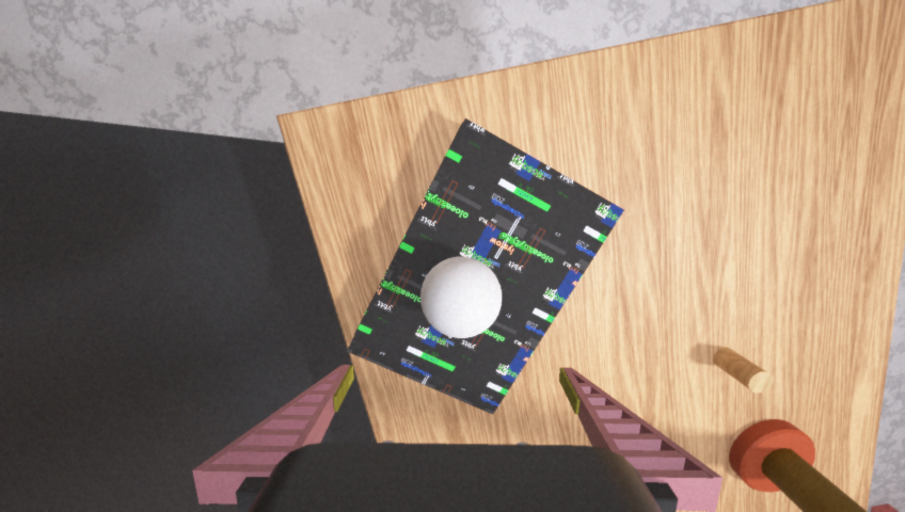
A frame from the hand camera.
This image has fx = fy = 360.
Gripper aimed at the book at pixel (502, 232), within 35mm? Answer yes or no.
no
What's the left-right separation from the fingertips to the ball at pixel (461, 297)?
4mm to the right
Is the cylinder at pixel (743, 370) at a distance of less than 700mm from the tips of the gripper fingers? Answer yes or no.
yes
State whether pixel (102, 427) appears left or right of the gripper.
left
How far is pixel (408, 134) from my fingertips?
approx. 237mm
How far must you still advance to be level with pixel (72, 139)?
approx. 109mm
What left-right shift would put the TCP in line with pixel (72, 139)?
260mm to the left
